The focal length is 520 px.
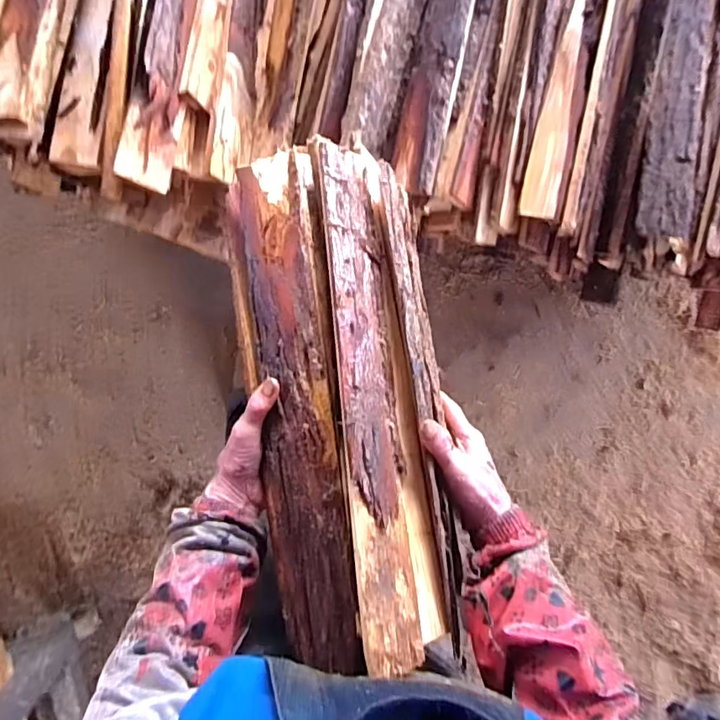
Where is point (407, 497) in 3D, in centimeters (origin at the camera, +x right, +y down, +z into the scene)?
(4.4, 12.6, 47.8)

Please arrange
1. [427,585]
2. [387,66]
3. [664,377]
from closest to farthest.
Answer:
[427,585] < [387,66] < [664,377]

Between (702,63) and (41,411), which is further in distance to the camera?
(41,411)

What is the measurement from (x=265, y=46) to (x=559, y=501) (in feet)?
4.12

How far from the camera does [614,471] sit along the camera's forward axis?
142.3 centimetres

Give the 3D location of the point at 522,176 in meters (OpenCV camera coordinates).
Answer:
(0.254, -0.287, 0.813)

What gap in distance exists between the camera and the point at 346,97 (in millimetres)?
781

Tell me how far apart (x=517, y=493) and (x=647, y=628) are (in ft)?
1.77

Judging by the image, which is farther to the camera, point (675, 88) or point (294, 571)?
point (675, 88)

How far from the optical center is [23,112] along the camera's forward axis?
0.71 m

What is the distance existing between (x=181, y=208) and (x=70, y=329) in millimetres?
554

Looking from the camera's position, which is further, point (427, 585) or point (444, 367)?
point (444, 367)

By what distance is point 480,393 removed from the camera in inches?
53.39

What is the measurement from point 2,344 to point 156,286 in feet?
1.20

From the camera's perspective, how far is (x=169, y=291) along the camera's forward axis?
1.26 meters

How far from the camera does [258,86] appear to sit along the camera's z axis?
854 millimetres

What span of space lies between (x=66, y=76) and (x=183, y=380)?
2.259 feet

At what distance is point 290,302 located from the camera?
50.7cm

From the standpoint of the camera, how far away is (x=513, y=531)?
46.7 centimetres

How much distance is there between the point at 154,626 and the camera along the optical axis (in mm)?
422

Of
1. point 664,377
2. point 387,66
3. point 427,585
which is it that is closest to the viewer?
point 427,585

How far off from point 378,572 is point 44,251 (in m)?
1.17

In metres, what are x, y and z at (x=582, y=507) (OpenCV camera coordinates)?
(0.602, 0.398, 1.406)
